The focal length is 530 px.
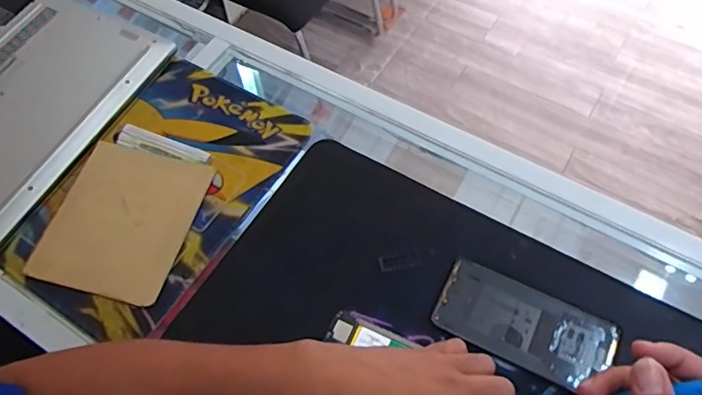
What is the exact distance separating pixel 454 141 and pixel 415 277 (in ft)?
0.56

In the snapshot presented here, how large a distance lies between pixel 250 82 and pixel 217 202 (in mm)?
227

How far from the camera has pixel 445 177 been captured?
811 mm

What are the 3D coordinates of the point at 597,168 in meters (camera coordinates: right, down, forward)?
(0.792, -0.093, 1.711)

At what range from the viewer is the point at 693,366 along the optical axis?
33.2 centimetres

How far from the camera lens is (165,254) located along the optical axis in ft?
1.69

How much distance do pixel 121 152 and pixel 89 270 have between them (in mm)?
134

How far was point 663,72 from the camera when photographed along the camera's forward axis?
1.86 m

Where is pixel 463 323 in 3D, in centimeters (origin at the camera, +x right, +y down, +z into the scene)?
(9.9, 11.1, 47.0)

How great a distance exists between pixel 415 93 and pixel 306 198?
56.12 inches

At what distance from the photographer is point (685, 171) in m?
1.68

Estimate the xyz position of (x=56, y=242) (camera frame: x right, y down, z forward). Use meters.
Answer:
(-0.289, 0.045, 0.522)

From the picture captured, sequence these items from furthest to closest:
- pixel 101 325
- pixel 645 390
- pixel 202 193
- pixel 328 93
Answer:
pixel 328 93 > pixel 202 193 > pixel 101 325 > pixel 645 390

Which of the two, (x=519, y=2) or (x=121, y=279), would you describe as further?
(x=519, y=2)

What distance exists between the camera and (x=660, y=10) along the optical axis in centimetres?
203.6

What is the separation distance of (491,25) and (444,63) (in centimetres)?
28.1

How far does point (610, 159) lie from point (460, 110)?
1.659ft

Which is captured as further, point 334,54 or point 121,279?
point 334,54

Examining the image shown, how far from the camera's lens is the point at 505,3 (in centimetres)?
205.5

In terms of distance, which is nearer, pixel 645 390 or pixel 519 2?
pixel 645 390

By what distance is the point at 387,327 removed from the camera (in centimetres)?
47.4

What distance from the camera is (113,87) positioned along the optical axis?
0.60 metres

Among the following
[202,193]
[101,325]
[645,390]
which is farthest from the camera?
[202,193]
